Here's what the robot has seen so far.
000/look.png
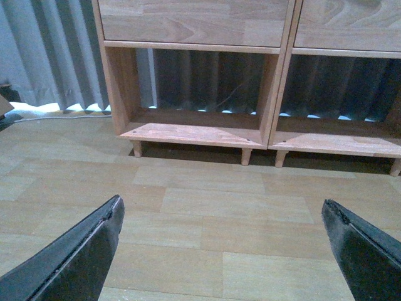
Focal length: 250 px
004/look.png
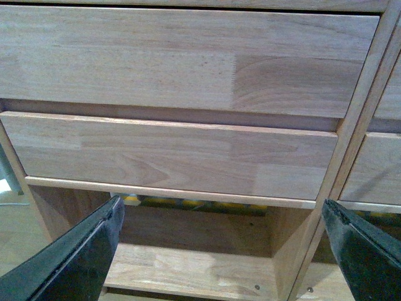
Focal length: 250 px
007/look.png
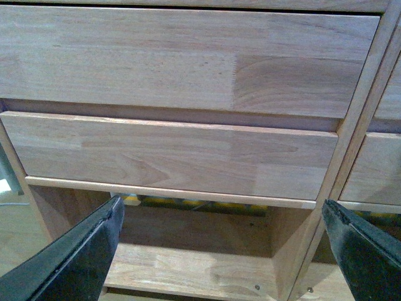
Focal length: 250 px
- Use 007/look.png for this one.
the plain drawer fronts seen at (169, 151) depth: 42.0 cm.
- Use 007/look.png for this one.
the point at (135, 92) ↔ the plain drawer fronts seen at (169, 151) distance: 11.0 cm.
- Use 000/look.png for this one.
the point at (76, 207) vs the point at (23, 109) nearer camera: The point at (76, 207).
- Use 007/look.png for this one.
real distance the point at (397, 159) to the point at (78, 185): 55.9 cm.
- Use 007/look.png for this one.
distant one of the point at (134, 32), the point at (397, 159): The point at (397, 159).
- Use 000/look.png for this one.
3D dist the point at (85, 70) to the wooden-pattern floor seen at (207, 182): 88.6 cm.
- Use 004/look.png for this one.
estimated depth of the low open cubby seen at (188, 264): 71.2 cm.
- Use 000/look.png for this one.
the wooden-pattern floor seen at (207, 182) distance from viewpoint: 96.6 cm.
